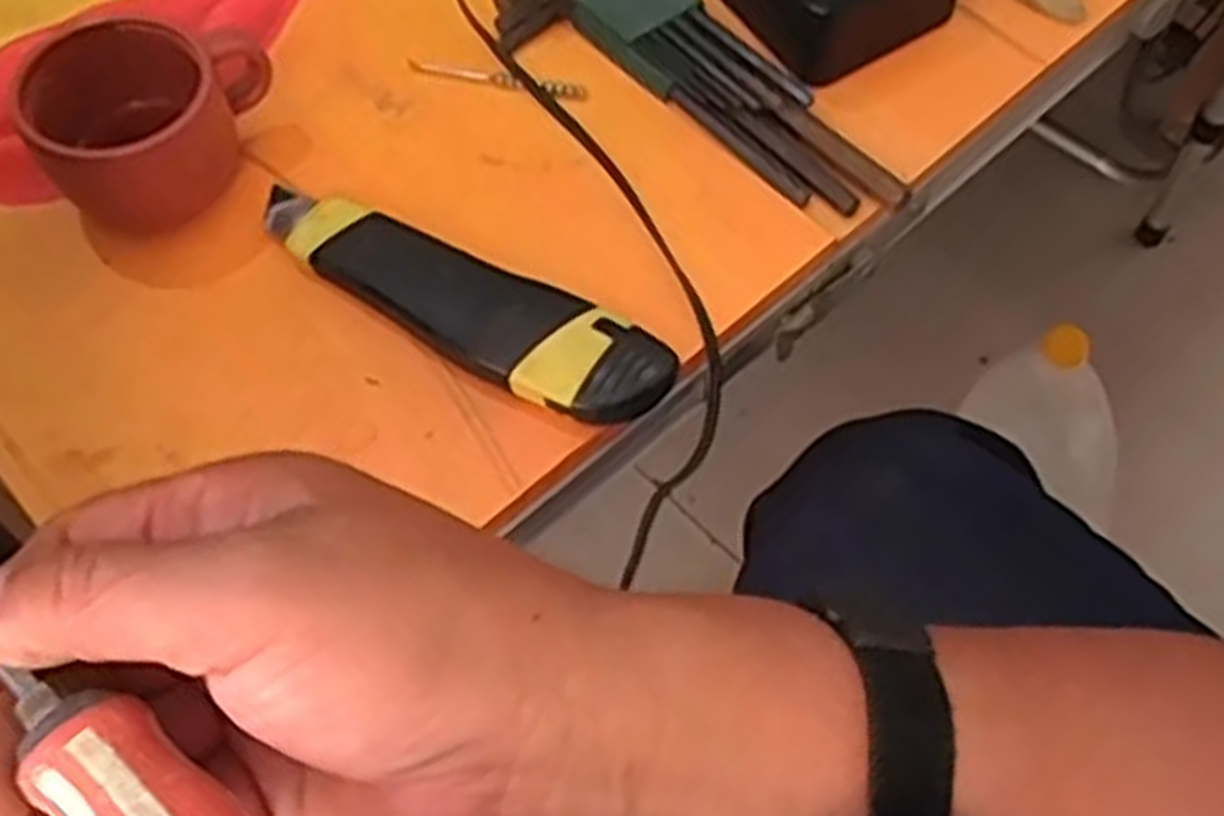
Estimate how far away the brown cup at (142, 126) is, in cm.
42.0
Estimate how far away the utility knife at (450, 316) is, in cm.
41.1
